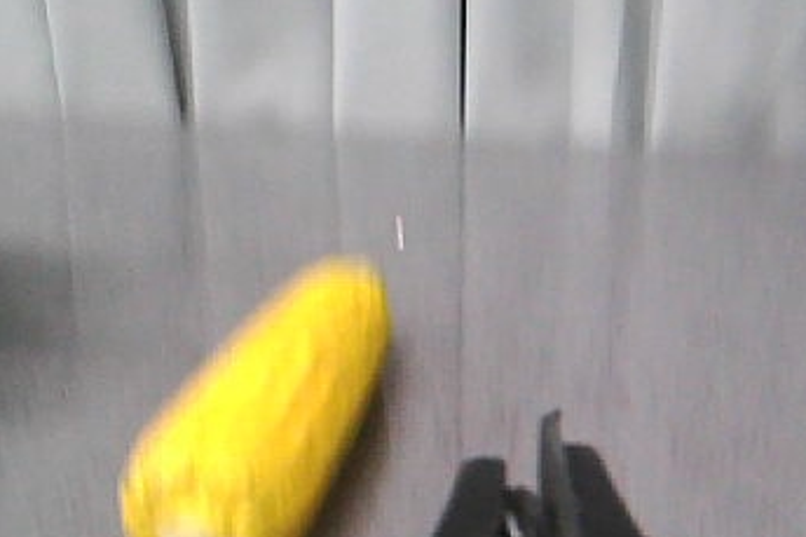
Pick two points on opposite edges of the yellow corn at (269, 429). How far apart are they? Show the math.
True size ≈ 5.4 cm
Edges: (185, 387), (338, 463)
Size in pixels = sqrt((338 - 185)^2 + (463 - 387)^2) = 171 px
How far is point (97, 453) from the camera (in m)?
0.40
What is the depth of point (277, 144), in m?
0.78
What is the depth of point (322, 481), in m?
0.35
